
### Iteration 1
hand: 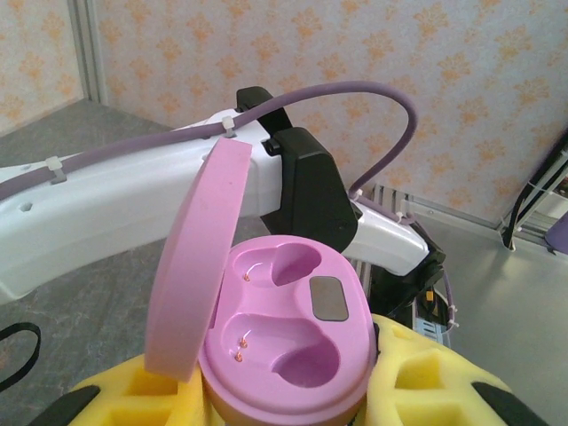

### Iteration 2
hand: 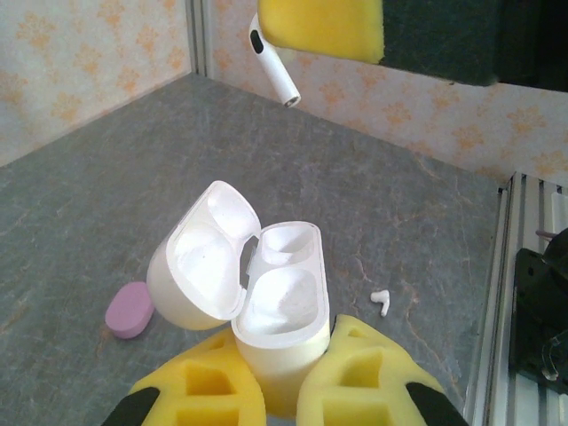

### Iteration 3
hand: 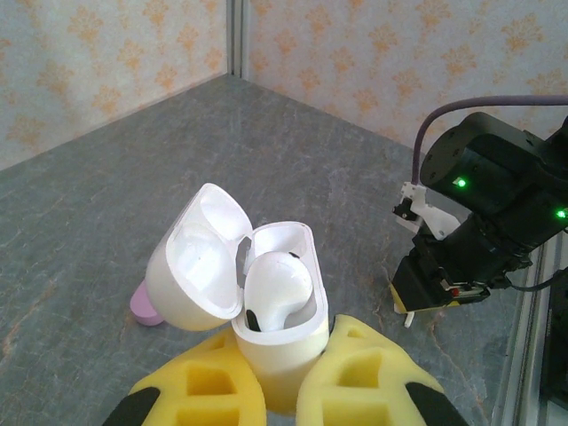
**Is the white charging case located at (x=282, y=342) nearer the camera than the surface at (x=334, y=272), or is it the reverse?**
the white charging case located at (x=282, y=342)

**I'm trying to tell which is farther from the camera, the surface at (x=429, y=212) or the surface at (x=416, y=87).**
the surface at (x=416, y=87)

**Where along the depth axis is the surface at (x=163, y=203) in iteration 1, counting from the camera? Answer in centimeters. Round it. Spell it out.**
twenty centimetres

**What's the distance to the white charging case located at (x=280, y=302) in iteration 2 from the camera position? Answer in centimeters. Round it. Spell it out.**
eight centimetres

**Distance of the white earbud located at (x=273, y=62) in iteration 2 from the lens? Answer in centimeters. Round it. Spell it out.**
eleven centimetres

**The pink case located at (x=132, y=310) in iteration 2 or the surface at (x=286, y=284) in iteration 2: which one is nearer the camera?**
the surface at (x=286, y=284) in iteration 2

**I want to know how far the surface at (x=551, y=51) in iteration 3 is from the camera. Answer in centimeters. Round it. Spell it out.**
fifty-three centimetres

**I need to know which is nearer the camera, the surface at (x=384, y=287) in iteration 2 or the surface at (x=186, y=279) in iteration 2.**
the surface at (x=186, y=279) in iteration 2

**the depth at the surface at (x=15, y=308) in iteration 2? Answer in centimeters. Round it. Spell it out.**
thirty-eight centimetres

